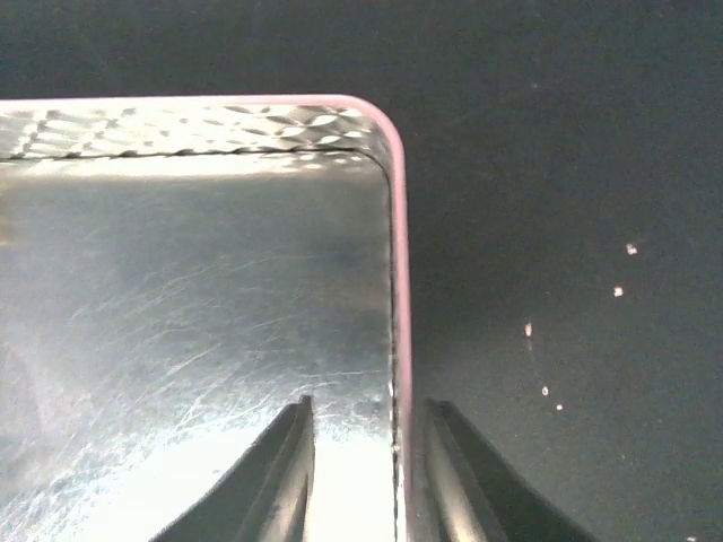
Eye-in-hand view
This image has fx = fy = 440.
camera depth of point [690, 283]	13.7 cm.
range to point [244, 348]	13.6 cm.
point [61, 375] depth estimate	13.7 cm.
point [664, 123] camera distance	13.6 cm.
